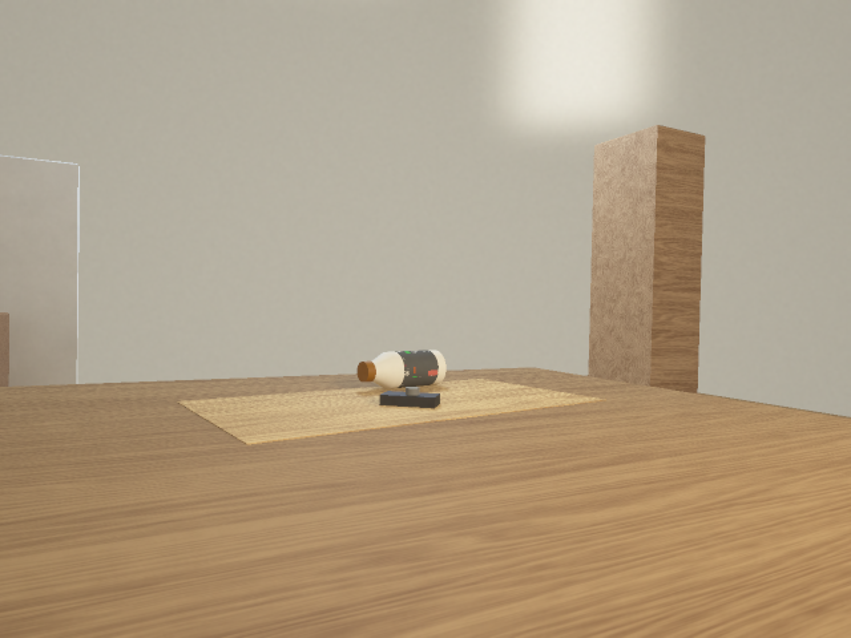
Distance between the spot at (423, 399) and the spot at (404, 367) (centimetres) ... 14.8
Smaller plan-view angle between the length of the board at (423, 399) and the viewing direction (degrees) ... 77
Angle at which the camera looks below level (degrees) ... 1
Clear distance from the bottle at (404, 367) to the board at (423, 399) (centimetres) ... 8.0
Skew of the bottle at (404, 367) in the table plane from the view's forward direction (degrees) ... 51
